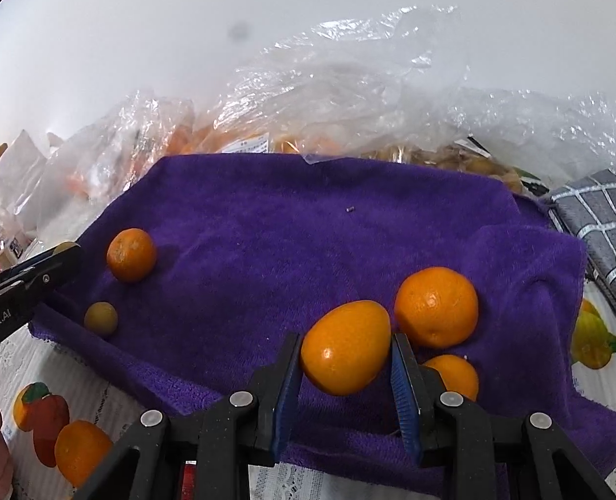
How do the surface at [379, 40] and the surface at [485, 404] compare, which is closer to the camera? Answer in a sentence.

Between the surface at [379, 40] and the surface at [485, 404], the one more in the foreground is the surface at [485, 404].

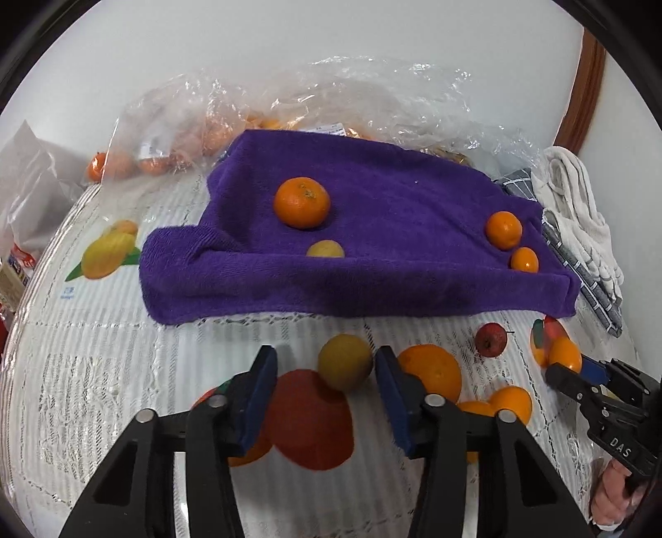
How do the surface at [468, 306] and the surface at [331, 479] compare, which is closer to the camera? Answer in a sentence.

Between the surface at [468, 306] and the surface at [331, 479], the one more in the foreground is the surface at [331, 479].

